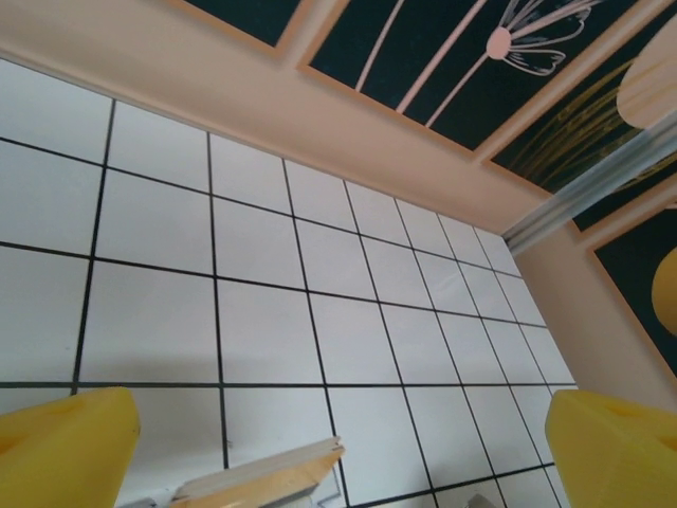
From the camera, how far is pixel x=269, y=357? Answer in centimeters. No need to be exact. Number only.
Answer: 36
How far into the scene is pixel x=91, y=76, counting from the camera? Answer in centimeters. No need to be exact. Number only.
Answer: 42
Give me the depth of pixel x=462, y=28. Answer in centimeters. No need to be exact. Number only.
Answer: 47
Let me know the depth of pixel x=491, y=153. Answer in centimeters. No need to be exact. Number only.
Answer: 66
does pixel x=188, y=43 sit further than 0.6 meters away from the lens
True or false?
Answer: False.
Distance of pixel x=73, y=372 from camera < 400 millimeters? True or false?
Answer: True.
